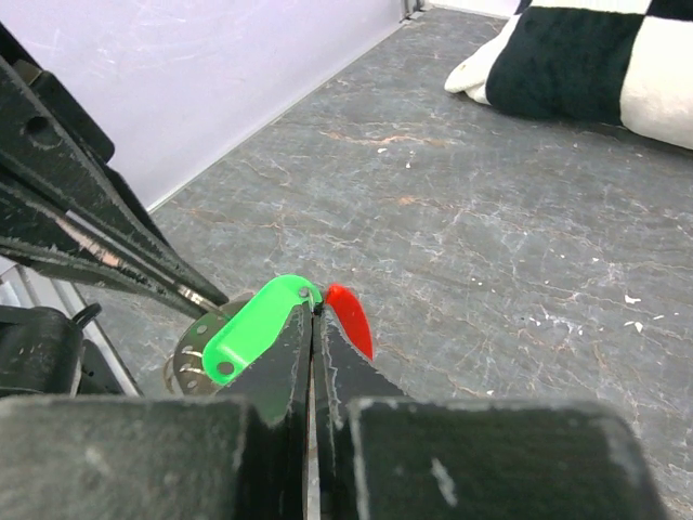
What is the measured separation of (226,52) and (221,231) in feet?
0.935

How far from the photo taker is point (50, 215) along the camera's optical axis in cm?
13.1

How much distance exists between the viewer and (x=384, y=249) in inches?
18.96

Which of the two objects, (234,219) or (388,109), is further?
(388,109)

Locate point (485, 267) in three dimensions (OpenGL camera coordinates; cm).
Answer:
(12.8, -0.7, -44.2)

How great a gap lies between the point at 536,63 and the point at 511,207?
0.471 ft

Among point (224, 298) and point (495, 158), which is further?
point (495, 158)

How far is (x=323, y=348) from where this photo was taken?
10.4cm

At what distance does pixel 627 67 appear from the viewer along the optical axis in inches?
16.16

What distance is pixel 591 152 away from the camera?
1.655 feet

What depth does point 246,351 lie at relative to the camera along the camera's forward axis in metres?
0.151

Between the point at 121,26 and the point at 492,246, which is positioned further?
the point at 121,26

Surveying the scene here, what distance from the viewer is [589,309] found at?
0.396 meters

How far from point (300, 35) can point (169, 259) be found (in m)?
0.676

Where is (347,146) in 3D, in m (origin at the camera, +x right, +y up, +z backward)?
(0.000, 0.145, -0.601)

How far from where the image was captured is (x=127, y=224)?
14.3 cm

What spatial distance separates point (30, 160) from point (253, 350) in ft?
0.280
